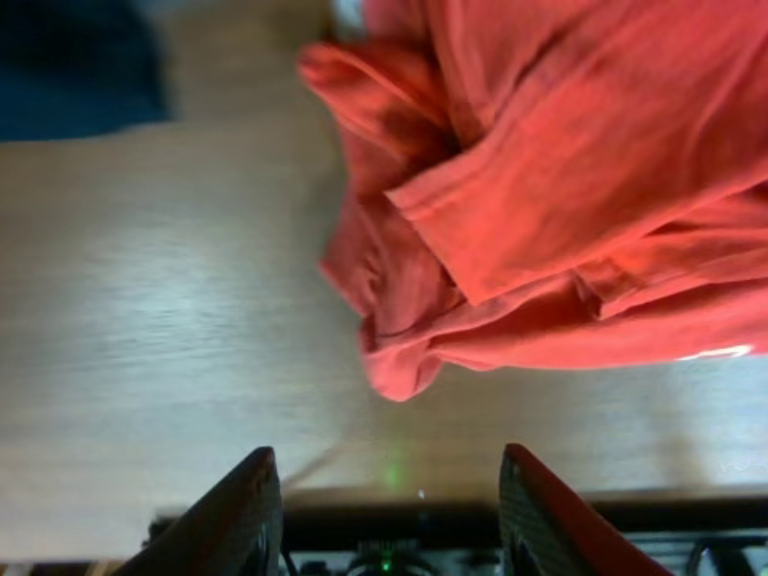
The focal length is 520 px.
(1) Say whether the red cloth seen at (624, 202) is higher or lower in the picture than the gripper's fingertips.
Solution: The red cloth seen at (624, 202) is higher in the picture.
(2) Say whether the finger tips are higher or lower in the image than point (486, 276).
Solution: In the image, the finger tips appear lower than point (486, 276).
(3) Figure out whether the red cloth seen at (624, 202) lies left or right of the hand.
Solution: Going by the photo, right.
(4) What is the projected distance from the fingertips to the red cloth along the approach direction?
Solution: 5.2 inches in the pointing direction.
